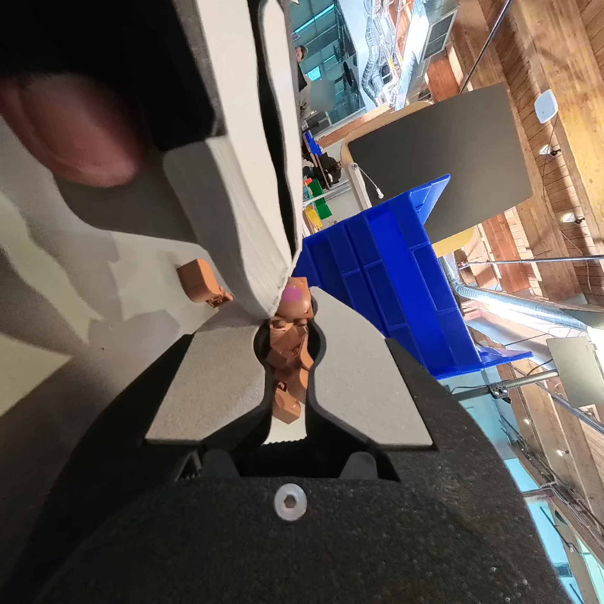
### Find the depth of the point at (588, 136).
2.775 meters

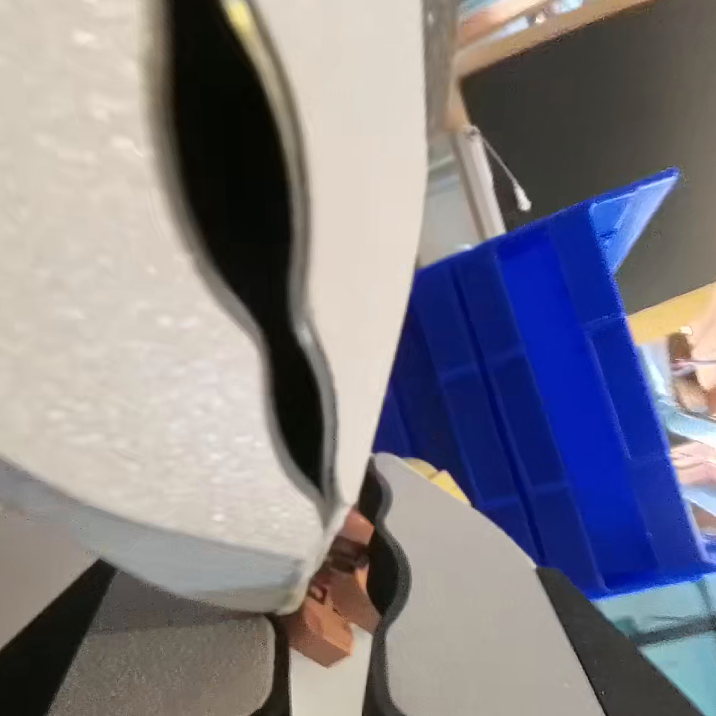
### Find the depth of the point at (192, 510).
0.053 meters

